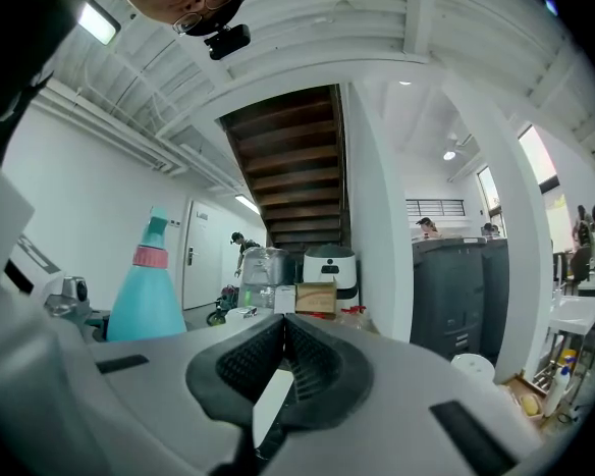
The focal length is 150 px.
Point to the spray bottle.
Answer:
(148, 287)

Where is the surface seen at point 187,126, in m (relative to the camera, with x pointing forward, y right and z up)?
(1.458, -1.398, 1.451)

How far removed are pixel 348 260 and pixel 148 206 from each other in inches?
107.17

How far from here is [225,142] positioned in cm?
162.0

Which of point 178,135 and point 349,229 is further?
point 349,229

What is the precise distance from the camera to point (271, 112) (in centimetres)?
133.2

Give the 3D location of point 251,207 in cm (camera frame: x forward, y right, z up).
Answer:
(344.2, -107.6, 71.6)

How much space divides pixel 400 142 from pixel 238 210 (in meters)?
5.351

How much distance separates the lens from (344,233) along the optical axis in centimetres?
243.0

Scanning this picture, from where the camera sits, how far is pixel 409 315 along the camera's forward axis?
597mm

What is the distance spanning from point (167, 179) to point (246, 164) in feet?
4.658

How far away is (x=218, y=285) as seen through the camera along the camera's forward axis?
9.664 feet

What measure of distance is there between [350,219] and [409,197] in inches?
224.54

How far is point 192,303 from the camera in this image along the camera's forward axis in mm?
2256

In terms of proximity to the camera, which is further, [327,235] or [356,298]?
[327,235]

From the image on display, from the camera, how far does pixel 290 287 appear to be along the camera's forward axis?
1.272 meters

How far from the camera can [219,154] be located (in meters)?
2.085

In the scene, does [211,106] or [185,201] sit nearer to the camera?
[211,106]
